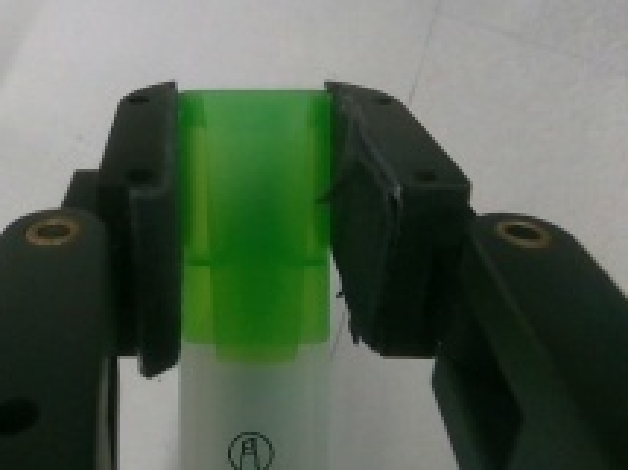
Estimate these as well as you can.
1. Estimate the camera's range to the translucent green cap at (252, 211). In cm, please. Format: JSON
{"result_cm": 10.4}
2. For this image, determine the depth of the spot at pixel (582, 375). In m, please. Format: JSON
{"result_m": 0.064}
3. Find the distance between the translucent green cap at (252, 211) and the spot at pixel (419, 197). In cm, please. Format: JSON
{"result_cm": 3.1}
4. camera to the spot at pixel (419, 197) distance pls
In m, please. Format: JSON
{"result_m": 0.084}
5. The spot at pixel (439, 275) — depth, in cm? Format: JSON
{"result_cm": 9.0}
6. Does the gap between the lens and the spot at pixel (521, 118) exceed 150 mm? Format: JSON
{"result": true}
